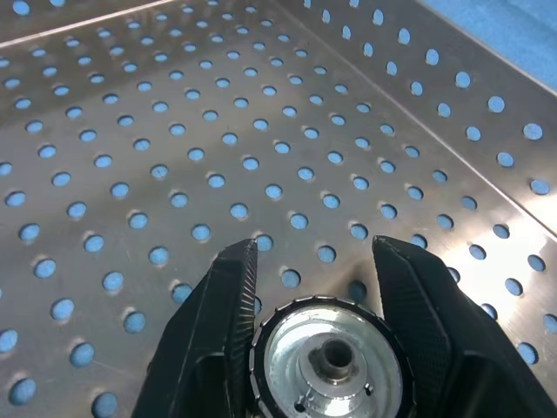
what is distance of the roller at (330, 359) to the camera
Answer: 2.8 in
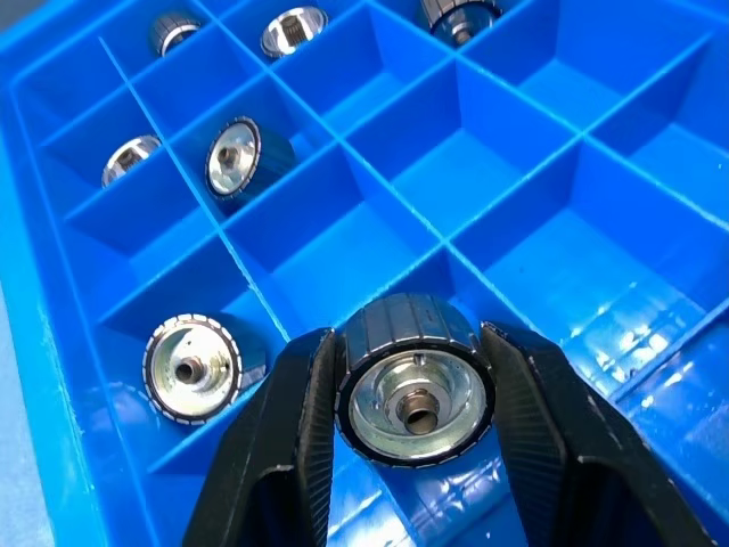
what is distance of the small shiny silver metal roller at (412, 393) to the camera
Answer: 3.8 in
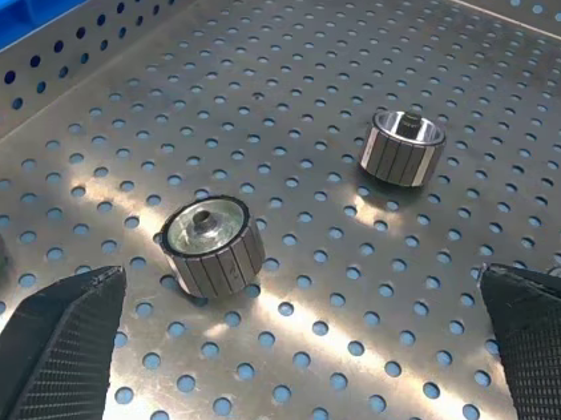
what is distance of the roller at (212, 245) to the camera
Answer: 8.4 in
